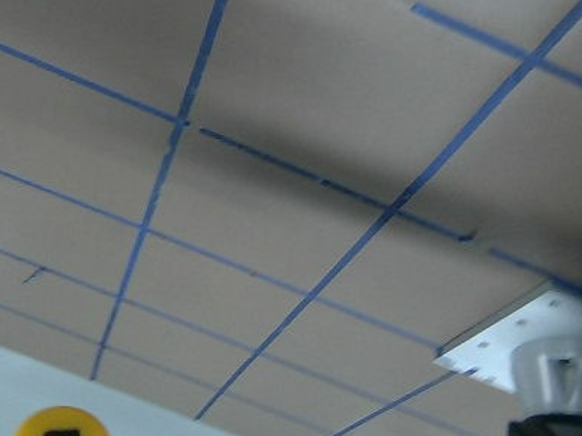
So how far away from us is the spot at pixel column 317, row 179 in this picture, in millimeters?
Roughly 731 mm.
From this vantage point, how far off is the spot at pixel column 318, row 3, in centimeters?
I'd say 54.9 cm.
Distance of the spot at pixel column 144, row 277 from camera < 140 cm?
yes
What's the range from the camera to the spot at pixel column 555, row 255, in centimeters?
Roughly 74.2 cm from the viewpoint.
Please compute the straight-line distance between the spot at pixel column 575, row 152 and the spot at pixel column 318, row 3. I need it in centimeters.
That's roughly 25.7 cm.
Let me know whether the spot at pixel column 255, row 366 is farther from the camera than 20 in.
yes
